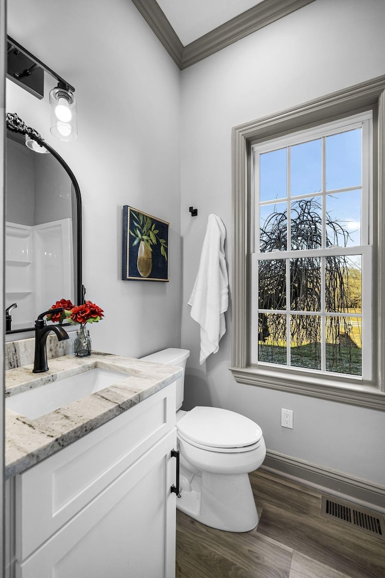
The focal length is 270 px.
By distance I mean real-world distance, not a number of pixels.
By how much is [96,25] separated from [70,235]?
1113mm

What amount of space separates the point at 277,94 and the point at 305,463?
2277 mm

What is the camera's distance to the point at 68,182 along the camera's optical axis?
1242mm

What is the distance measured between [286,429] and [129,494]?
124 centimetres

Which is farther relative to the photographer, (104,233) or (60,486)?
(104,233)

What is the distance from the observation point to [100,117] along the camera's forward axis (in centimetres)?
142

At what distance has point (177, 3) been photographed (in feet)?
5.74

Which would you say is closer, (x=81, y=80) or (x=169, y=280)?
(x=81, y=80)

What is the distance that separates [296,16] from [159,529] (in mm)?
2684

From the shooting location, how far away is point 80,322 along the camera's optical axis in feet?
3.59

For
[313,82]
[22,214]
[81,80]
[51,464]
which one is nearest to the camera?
[51,464]

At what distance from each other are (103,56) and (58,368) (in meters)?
1.57

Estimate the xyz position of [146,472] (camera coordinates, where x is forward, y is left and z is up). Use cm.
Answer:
(84, 14, -56)

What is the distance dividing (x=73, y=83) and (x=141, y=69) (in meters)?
0.66

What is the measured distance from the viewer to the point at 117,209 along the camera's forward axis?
5.01ft

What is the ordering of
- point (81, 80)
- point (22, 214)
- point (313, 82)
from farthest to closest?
point (313, 82) > point (81, 80) > point (22, 214)

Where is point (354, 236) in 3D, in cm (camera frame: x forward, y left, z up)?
(162, -96, 31)

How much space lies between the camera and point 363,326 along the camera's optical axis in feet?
5.18

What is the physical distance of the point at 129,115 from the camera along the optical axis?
1624 millimetres

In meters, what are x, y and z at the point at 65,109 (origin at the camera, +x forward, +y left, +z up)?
(1.11, 0.51, 0.72)

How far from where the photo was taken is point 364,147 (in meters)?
1.59

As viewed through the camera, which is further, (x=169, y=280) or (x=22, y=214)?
(x=169, y=280)

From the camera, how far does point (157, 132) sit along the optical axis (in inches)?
74.0
